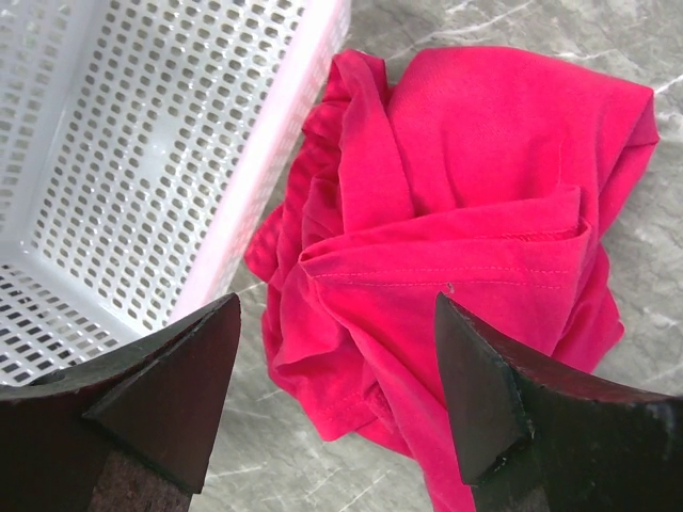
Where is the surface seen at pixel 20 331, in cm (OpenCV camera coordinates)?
(-23.1, 5.4, 29.1)

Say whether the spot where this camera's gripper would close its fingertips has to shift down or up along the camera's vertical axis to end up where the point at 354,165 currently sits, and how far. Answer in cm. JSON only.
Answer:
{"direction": "up", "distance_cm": 6.0}

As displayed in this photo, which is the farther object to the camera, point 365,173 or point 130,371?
point 365,173

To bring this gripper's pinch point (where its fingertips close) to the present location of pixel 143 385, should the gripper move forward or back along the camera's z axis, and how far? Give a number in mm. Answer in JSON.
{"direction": "back", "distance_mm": 67}

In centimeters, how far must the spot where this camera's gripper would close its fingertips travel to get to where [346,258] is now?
5.1

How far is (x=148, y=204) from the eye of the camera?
31.7 centimetres

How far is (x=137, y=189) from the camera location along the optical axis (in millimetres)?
319

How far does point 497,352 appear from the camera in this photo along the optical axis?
0.304ft

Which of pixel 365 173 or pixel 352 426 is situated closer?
pixel 365 173

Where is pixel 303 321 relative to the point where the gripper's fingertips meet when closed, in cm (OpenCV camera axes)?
(-2.1, 2.0, 8.9)

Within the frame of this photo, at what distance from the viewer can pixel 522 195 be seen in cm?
18.9

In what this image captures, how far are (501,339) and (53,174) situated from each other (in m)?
0.379

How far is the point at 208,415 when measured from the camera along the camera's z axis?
4.67 inches

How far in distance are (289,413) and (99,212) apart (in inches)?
8.57

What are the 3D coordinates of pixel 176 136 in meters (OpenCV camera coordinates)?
(-0.126, -0.086, 0.305)

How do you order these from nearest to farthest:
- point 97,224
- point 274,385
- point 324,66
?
point 324,66 < point 274,385 < point 97,224

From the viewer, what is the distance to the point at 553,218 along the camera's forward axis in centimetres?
17.1

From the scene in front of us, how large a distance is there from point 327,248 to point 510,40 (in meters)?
0.162

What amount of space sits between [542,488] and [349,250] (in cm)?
13.8

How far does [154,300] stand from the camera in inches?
12.76

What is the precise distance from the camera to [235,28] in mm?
285

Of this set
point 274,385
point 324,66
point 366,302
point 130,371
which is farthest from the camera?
point 274,385

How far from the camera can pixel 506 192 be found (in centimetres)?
19.0

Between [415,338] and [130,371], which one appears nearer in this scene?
[130,371]

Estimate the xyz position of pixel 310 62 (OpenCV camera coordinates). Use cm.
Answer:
(-1.6, -7.7, 16.9)

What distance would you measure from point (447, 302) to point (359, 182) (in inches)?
3.27
